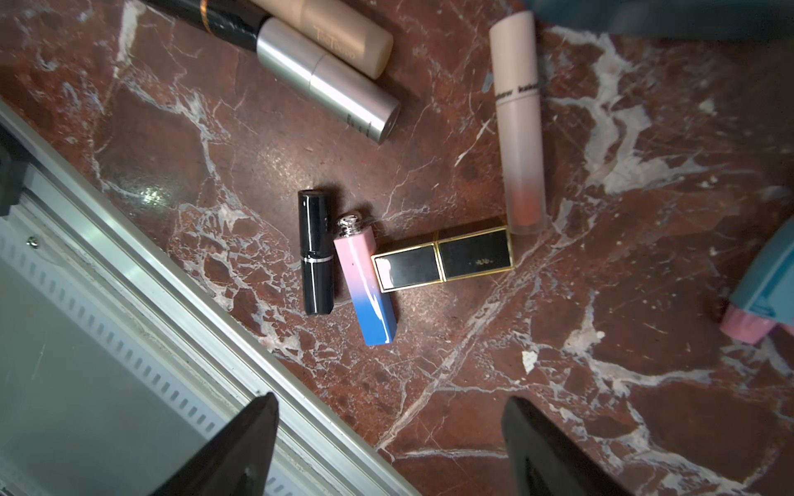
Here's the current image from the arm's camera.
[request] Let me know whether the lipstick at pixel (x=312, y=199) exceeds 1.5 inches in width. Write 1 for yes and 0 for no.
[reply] 0
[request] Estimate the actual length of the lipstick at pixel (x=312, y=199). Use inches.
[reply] The actual length of the lipstick at pixel (x=312, y=199) is close to 2.9 inches.
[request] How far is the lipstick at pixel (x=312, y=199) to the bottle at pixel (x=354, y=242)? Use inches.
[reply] The distance from the lipstick at pixel (x=312, y=199) to the bottle at pixel (x=354, y=242) is 1.3 inches.
